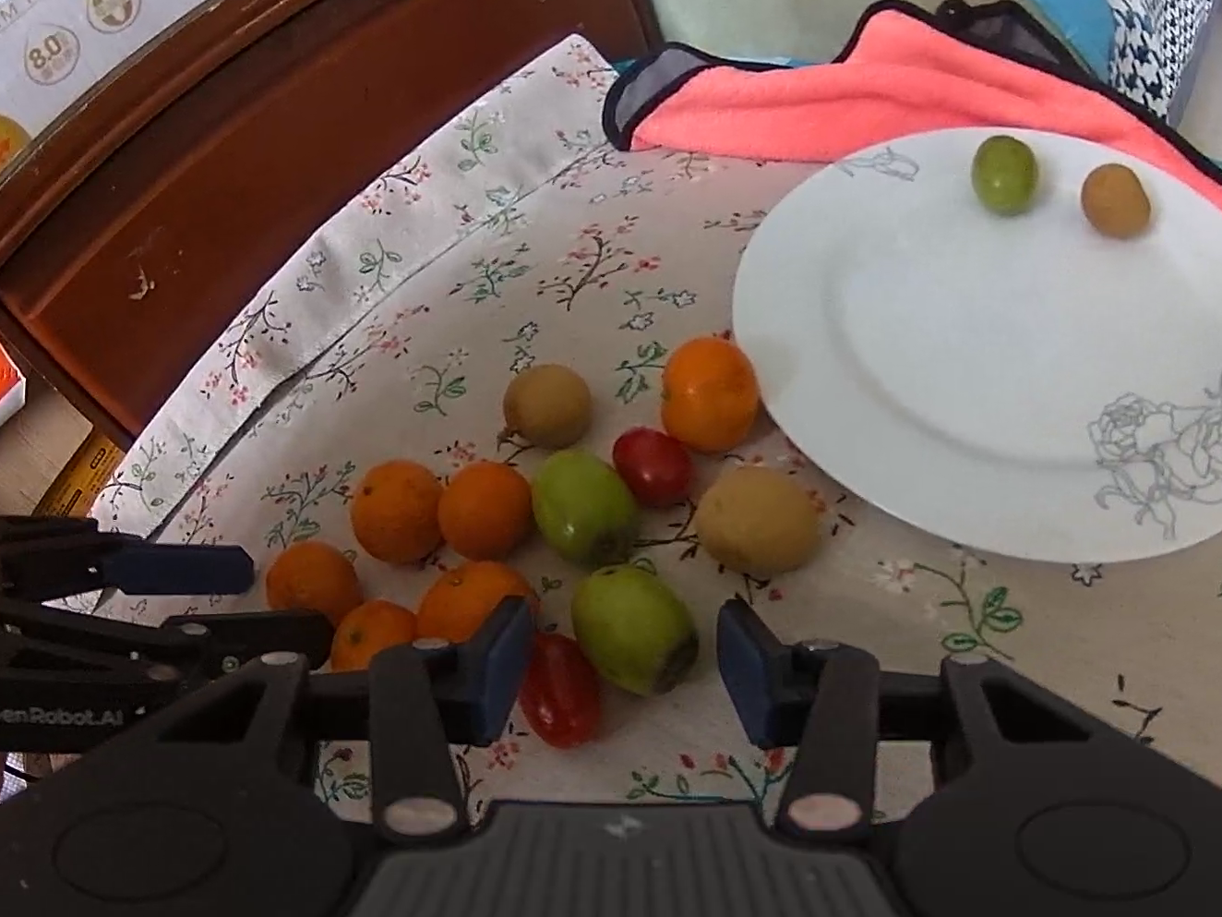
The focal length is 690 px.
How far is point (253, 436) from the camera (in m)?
0.300
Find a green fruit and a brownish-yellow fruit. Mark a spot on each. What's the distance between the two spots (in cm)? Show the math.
Green fruit: at (632, 629), depth ≈ 15.5 cm
Brownish-yellow fruit: at (756, 524), depth ≈ 16.4 cm
Offset across the image ≈ 3.8 cm
Depth offset = 16.4 - 15.5 = 0.9 cm
Total distance = √(offset across the image² + depth offset²) = √(3.8² + 0.9²) = 3.9 cm
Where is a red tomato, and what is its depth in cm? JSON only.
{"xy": [561, 683], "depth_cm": 15.9}
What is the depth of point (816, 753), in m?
0.067
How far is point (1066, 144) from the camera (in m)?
0.221
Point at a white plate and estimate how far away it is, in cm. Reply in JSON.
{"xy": [1037, 387], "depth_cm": 17.7}
